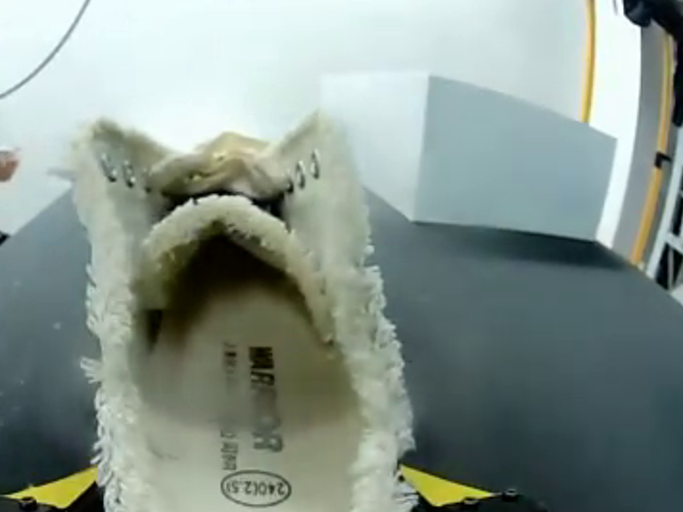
Estimate the camera's range to the printed insole @ <242, 434>. Answer: Approximately 10.0 cm.
Can you tell how far the spot at <71, 154> is from the camera? Answer: Estimated at 9.5 cm.
How far into the scene is the spot at <298, 139>, counting from the camera? Answer: 14.3 cm from the camera.
What is the distance between the spot at <298, 139> and the spot at <114, 69>, measured point to point? Answer: Approximately 154.6 cm.
